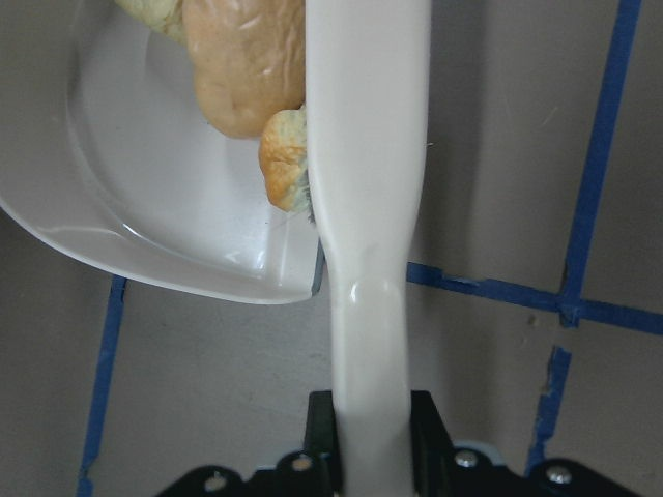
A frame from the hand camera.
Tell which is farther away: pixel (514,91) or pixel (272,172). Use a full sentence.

Ranking pixel (514,91) and pixel (272,172) by depth, the farther comes out as pixel (514,91).

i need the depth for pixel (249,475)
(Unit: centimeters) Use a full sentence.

The camera's distance to pixel (249,475) comes out to 27 centimetres.

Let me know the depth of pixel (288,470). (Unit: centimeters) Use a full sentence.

From the lens, pixel (288,470) is about 11 centimetres away.

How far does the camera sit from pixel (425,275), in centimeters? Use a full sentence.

The depth of pixel (425,275) is 25 centimetres.

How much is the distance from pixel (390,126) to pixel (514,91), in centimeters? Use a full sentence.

Between pixel (390,126) and pixel (514,91), the distance is 12 centimetres.

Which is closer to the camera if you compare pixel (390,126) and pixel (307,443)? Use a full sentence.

Of pixel (307,443) and pixel (390,126), the one nearer the lens is pixel (307,443).

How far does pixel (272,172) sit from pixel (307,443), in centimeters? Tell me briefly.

Straight-line distance, pixel (307,443) to pixel (272,172): 11 centimetres.

